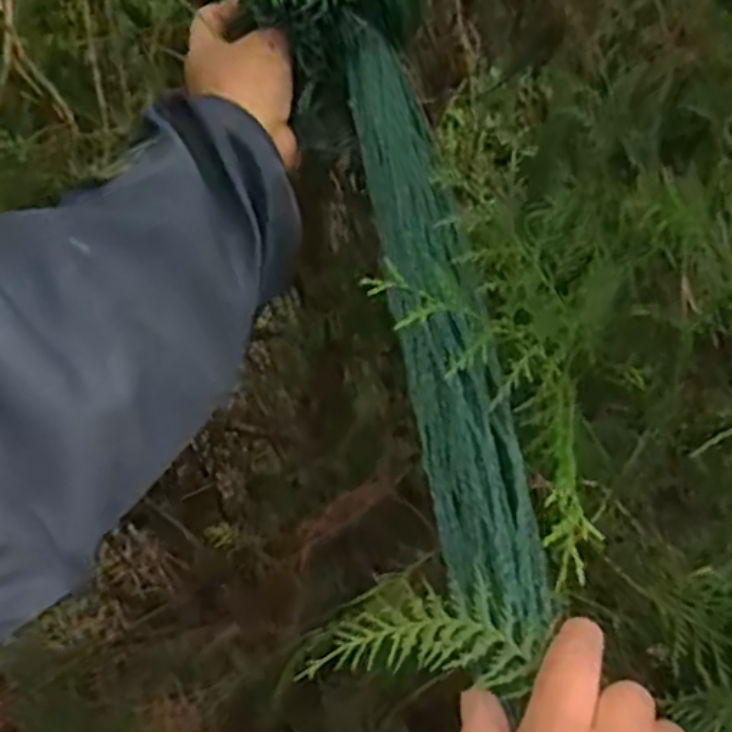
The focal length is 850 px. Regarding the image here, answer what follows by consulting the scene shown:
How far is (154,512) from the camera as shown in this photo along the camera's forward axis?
0.988 metres

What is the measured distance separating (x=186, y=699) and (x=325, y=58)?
1.744ft

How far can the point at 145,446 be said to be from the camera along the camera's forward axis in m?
0.380

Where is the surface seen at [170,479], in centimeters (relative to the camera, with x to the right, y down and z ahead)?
(-22.5, 13.2, 99.9)

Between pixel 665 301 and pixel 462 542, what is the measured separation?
187 millimetres

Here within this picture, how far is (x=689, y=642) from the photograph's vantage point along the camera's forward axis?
0.328 metres

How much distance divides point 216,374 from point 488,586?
15.9 cm

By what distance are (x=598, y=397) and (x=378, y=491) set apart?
0.457 feet

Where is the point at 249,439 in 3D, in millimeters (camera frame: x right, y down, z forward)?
(-135, 86, 1002)

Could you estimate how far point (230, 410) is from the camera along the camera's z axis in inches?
39.40

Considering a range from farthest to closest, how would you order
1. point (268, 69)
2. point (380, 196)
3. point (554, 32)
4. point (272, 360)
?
point (272, 360), point (554, 32), point (268, 69), point (380, 196)

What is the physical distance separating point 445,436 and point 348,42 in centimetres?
22.2

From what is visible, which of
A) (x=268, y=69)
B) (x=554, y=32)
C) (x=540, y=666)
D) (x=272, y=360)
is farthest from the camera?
(x=272, y=360)

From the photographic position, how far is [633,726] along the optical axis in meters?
0.294

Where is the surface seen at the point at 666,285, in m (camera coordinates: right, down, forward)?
(0.160, -0.043, 0.446)

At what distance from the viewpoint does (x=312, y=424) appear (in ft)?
3.288

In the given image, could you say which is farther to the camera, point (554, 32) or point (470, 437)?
point (554, 32)

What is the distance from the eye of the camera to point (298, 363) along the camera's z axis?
0.995 meters

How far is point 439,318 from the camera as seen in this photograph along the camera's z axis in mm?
382

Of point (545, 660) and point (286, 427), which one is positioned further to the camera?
point (286, 427)

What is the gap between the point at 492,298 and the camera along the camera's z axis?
1.214ft

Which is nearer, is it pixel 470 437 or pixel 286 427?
pixel 470 437

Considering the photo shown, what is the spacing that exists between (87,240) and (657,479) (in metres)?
0.316
